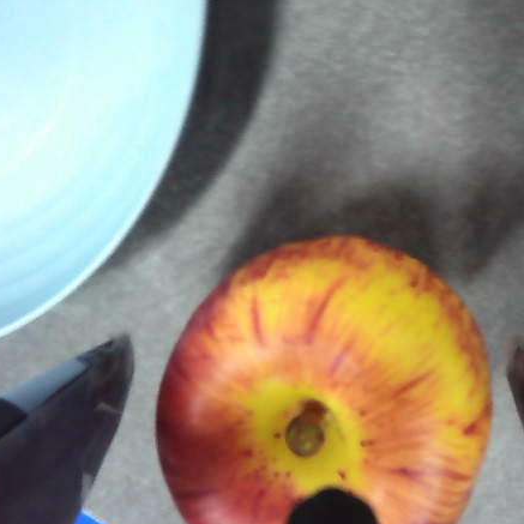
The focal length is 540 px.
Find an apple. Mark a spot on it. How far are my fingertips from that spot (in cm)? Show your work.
Where the fingertips would meet: at (323, 349), depth ~ 13.4 cm
Apple: at (326, 379), depth ~ 9.6 cm
Ahead = object depth - fingertip depth = 9.6 - 13.4 = -3.8 cm
Right of the fingertips ~ 0.1 cm
Down from the fingertips ~ -0.2 cm
Straight-line distance = sqrt(ahead**2 + right**2 + down**2) = sqrt((-3.8)**2 + 0.1**2 + (-0.2)**2) = 3.8 cm
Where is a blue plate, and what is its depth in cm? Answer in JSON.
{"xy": [40, 127], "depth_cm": 15.1}
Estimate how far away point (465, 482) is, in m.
0.097
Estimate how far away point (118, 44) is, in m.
0.143
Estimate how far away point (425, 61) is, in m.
0.142
